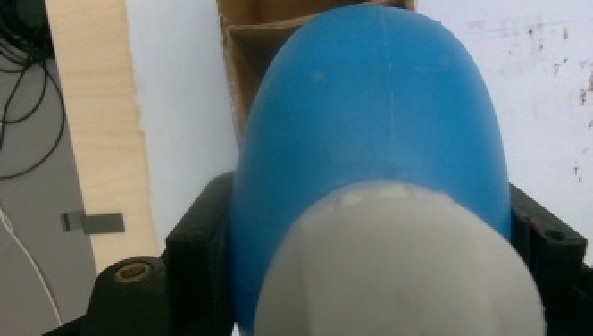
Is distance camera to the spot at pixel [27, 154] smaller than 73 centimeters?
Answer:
No
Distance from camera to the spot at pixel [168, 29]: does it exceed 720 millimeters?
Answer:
No
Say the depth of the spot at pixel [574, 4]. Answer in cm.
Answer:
Somewhere near 33.4 centimeters.
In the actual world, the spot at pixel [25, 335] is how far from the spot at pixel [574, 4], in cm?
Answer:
Approximately 155.6 centimeters.
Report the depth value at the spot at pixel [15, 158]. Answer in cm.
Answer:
About 114.1 centimeters.
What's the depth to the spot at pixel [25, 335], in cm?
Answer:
123.3 centimeters, roughly.
